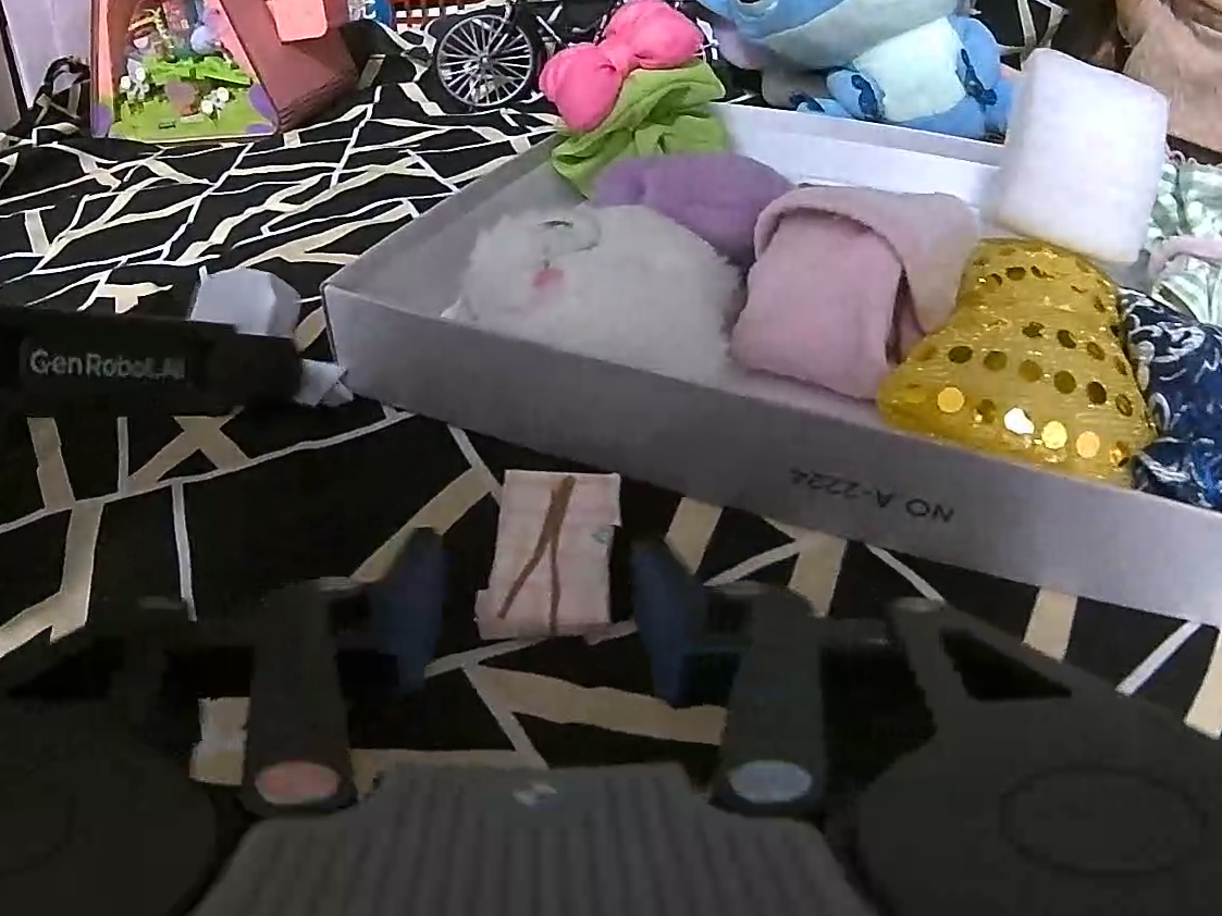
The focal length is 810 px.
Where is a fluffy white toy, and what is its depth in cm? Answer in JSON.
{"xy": [602, 293], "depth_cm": 20.7}
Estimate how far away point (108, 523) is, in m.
0.20
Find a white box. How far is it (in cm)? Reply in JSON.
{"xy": [764, 473], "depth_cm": 17.8}
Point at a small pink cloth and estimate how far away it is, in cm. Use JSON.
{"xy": [552, 553], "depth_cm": 17.0}
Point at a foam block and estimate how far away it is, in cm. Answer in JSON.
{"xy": [1079, 166], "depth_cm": 19.5}
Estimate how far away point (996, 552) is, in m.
0.16
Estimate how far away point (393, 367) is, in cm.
22.4
